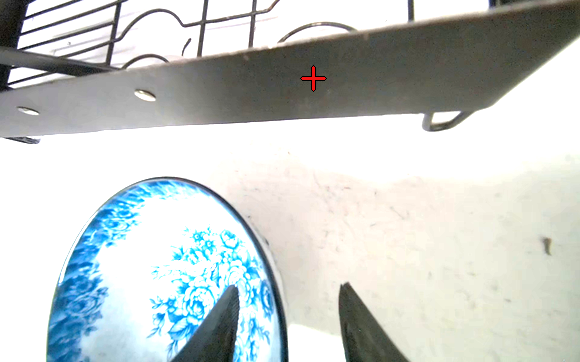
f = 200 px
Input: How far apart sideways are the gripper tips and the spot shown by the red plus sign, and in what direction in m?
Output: It's 0.010 meters to the right.
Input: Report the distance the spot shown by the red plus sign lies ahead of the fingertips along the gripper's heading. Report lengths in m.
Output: The spot shown by the red plus sign: 0.019 meters.
